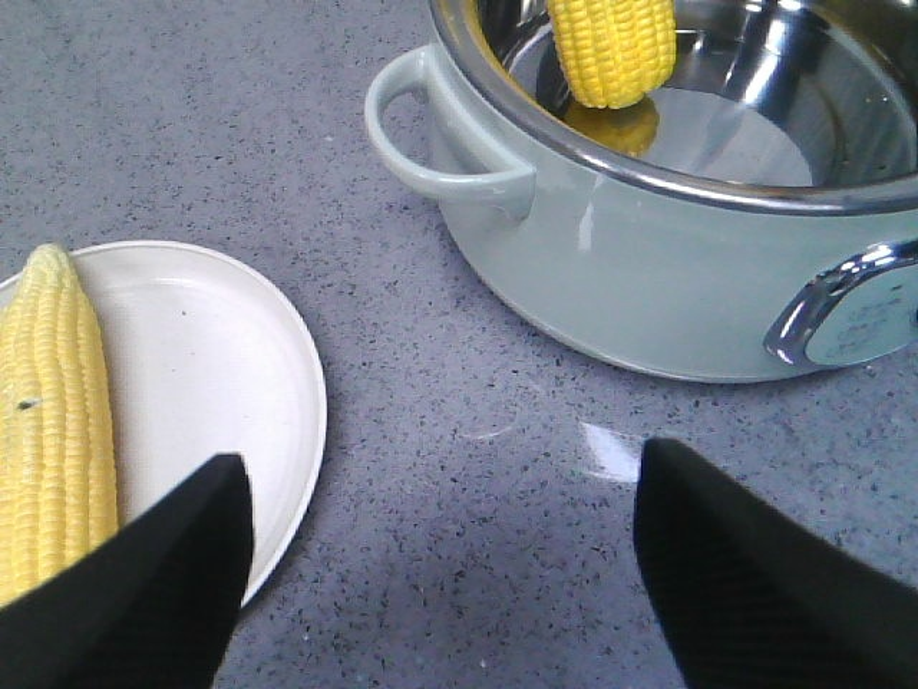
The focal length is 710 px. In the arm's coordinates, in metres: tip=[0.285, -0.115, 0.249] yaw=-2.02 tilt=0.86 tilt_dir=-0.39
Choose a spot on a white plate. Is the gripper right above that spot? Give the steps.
White plate: at (215, 375)
Spot straight below the gripper: (463, 603)
Offset right in the picture ≈ -0.112 m
Offset up in the picture ≈ 0.098 m
Picture right, in the arm's axes = (cos(yaw), sin(yaw)) = (cos(-2.02), sin(-2.02)) = (-0.434, -0.901)
Picture up, in the arm's axes = (-sin(yaw), cos(yaw)) = (0.901, -0.434)
Move = offset right · picture right + offset up · picture up = -0.112 · (-0.434, -0.901) + 0.098 · (0.901, -0.434) = (0.137, 0.058) m
Target = tip + move = (0.285, -0.115) + (0.137, 0.058) = (0.422, -0.057) m
Length of the move = √(0.137² + 0.058²) = 0.149 m
Lined up (within 0.02 m)? 0.149 ≥ 0.02, so no
